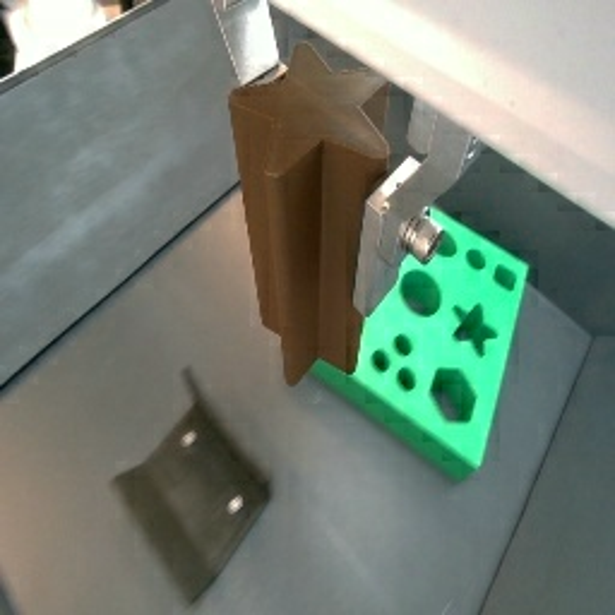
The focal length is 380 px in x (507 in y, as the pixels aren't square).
Determine whether the point at (227,284) or the point at (75,34) is closer to the camera. Tell me briefly.
=> The point at (227,284).
From the camera, how far is the point at (414,308)? Tell me briefly.
=> Its depth is about 50.5cm.
How far is the point at (515,306) from me, looking through this camera? Tell me briefly.
=> It's roughly 46.2cm from the lens.
How far is the point at (484,524) from where the picture was taken? Tell me briefly.
=> Somewhere near 40.6cm.
what depth is the point at (428,231) at
Tell me briefly.
=> Around 10.3cm.
Please tell me the depth of the point at (529,272) as seen from the camera. Tell me briefly.
=> Somewhere near 53.3cm.
